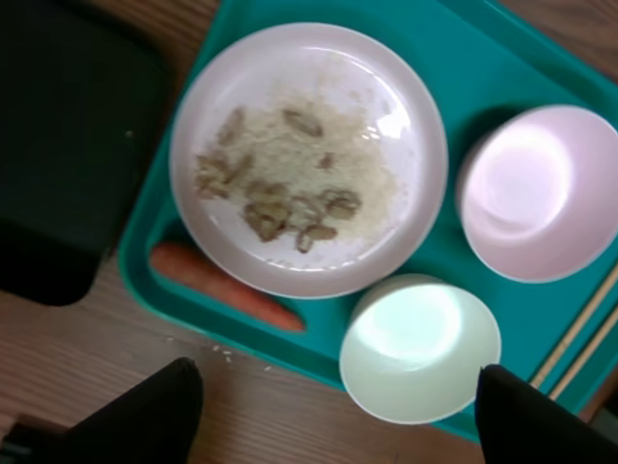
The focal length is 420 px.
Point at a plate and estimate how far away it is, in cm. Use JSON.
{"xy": [305, 59], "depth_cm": 27.6}
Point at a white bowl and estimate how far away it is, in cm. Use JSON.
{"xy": [422, 339], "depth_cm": 34.8}
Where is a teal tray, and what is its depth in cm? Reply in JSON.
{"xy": [491, 66], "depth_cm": 29.5}
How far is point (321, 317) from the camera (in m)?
0.338
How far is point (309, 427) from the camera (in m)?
0.370
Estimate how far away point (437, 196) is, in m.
0.299
